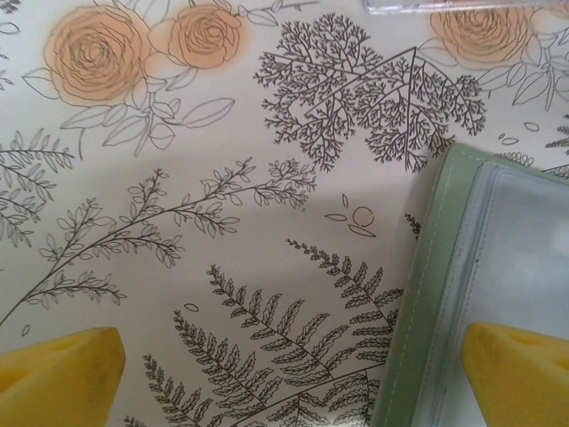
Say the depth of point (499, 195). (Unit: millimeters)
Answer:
120
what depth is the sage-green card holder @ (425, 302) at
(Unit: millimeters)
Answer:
119
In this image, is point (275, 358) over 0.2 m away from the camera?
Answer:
No.
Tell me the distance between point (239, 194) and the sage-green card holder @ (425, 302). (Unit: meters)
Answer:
0.075
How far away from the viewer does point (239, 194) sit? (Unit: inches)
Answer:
4.9
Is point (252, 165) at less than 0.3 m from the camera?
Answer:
Yes.
